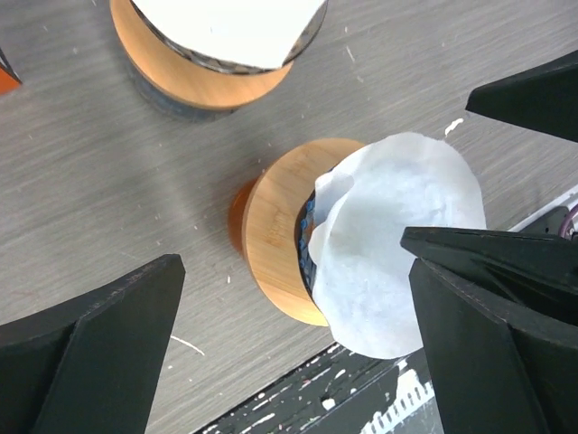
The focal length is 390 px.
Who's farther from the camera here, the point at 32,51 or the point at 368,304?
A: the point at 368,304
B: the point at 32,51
B: the point at 32,51
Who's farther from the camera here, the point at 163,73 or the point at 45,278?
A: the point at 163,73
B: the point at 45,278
B: the point at 45,278
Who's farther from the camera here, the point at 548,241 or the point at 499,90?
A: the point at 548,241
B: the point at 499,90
B: the point at 499,90
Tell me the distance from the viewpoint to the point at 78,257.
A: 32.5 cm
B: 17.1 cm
A: 32.5 cm
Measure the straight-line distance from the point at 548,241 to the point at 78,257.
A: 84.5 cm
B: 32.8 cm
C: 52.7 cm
B: 32.8 cm
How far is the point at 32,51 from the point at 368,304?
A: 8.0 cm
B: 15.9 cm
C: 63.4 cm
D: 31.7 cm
D: 31.7 cm
